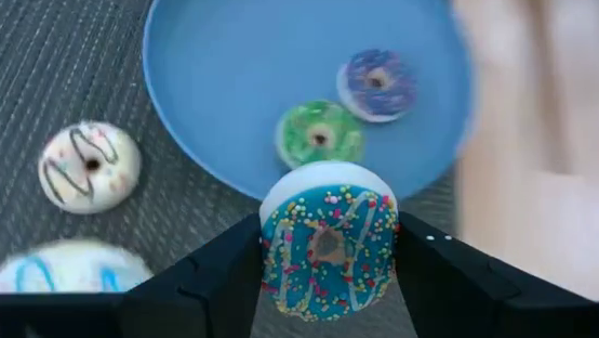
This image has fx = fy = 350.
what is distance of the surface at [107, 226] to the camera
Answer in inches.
7.1 in.
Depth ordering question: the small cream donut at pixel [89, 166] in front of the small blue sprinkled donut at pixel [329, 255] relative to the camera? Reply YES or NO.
NO.
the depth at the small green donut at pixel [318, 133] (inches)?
7.6 in.
